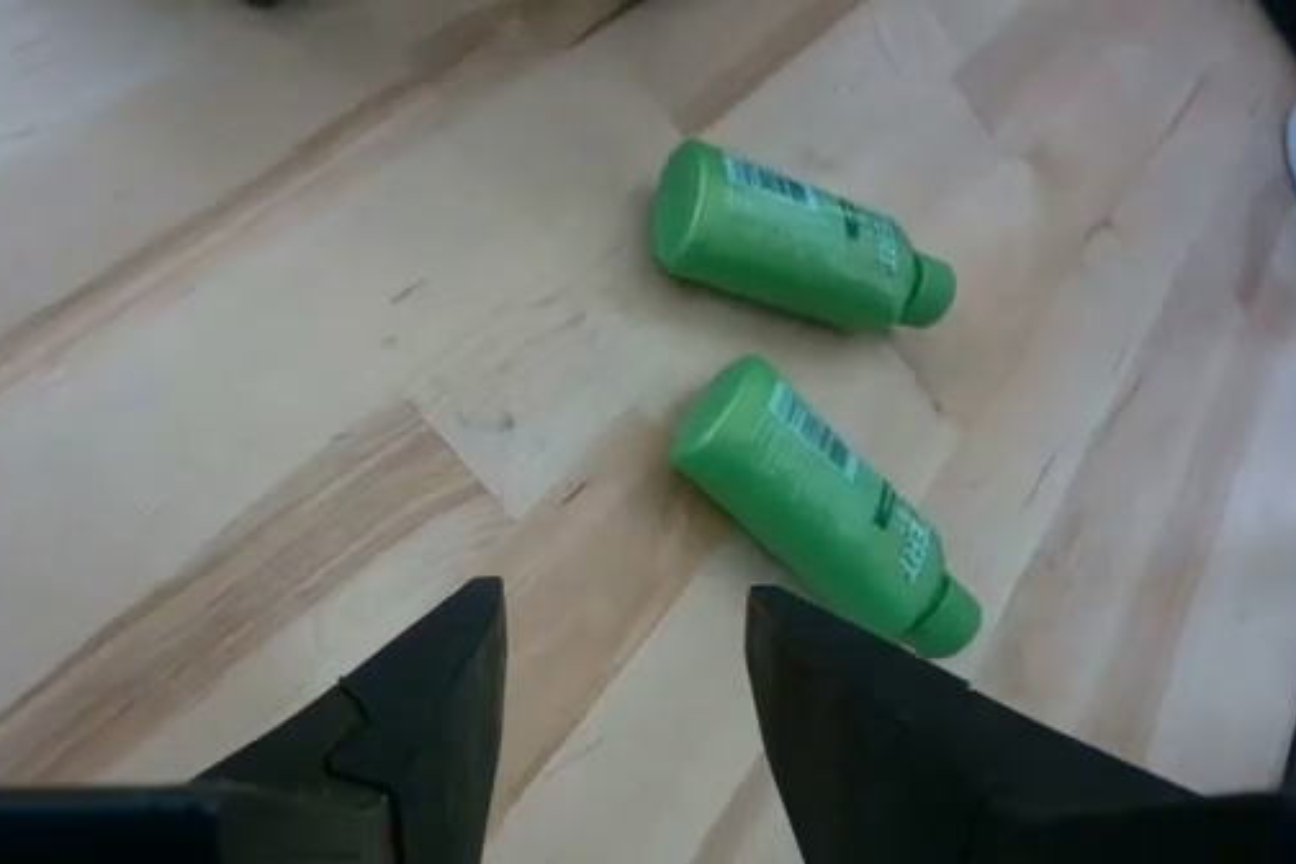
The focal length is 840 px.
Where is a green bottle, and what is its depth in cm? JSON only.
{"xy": [765, 240], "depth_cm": 22.4}
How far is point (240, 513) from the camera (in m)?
0.175
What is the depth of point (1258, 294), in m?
0.394
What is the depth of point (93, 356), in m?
0.170
